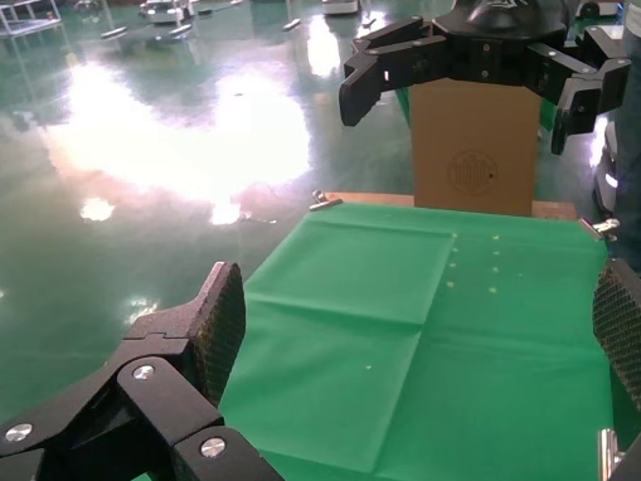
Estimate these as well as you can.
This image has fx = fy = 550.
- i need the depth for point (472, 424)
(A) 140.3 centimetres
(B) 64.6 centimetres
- (B)
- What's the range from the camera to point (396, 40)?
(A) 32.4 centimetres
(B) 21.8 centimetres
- (A)
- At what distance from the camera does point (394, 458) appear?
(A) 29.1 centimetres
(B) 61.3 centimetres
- (B)
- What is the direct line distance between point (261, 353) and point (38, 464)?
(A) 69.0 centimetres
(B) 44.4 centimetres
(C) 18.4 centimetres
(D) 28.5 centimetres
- (A)
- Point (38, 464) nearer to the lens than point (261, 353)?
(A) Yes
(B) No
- (A)
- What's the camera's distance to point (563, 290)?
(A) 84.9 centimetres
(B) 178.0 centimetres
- (A)
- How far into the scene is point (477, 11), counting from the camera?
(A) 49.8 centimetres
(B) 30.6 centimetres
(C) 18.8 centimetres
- (B)
